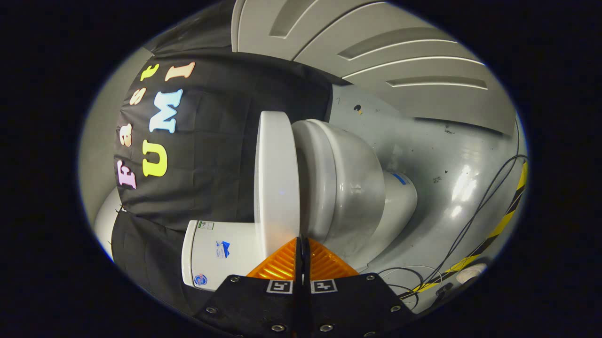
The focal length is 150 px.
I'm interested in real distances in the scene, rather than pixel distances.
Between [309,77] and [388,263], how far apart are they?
125.8 cm

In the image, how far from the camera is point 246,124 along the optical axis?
881 mm

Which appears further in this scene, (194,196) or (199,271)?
(194,196)

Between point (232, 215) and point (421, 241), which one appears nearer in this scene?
point (421, 241)

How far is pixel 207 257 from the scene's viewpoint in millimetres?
348

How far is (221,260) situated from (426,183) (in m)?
0.68

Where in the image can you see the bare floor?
[437,140]

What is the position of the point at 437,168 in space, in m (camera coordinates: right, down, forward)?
(0.370, -0.023, 0.321)

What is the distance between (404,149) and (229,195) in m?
1.07

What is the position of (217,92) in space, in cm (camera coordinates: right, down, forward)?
(-58.8, -62.2, 74.3)

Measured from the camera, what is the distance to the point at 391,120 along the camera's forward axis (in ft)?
1.60

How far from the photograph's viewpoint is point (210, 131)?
0.82 meters

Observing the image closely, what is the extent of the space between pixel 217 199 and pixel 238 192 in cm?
18.4

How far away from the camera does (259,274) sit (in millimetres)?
78

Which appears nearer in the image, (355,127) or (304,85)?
(355,127)

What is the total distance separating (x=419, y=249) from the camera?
0.31m

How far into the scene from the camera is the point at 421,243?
30.9 centimetres

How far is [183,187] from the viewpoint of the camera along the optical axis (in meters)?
0.86

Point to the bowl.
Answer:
[350, 188]
